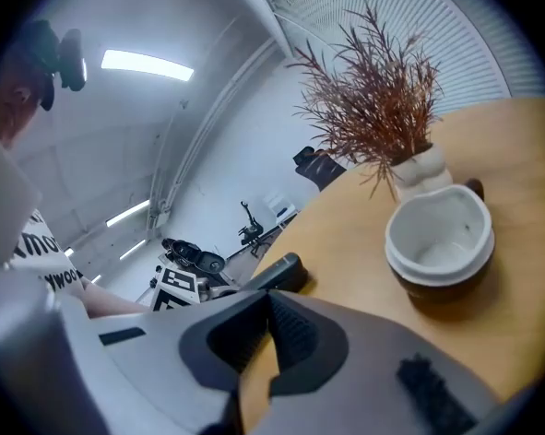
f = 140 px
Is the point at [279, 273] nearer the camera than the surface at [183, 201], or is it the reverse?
The point at [279, 273]

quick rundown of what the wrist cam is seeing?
A gripper points at a round-edged table with a white-rimmed cup and a pale vase of dried reddish-brown stems. A person wearing something dark on their head is at the left edge. Behind are white walls, ceiling lights and some equipment, including a black-and-white marker.

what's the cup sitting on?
A light wood-coloured tabletop

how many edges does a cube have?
A cube has 12 edges.

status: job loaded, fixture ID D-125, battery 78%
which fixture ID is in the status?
D-125

